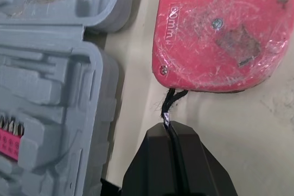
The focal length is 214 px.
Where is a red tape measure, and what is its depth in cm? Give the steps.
Position in the image: (226, 31)
Endpoints: (154, 35), (290, 35)
Apparent size = 290 - 154 = 136 px
Physical size ≈ 5.4 cm
Distance = focal length × physical size / apparent size = 214 × 5.4 / 136 = 8.5 cm
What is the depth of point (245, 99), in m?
0.094
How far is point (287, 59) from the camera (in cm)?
8.7
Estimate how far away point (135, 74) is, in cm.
12.0
